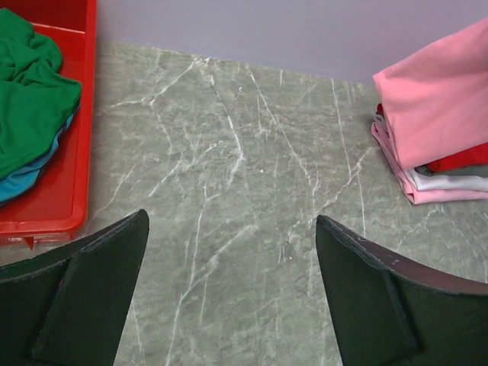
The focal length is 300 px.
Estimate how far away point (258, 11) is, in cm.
58.0
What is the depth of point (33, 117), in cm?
39.9
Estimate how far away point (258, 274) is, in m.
0.425
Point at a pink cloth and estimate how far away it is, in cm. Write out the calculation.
Position in the image: (432, 91)
Endpoints: (426, 47), (463, 149)
Size in pixels = √((463 - 426)² + (149 - 47)²) = 109 px
Physical size ≈ 19.2 cm
Distance = focal length · physical size / size in pixels = 300 · 19.2 / 109 = 52.8 cm
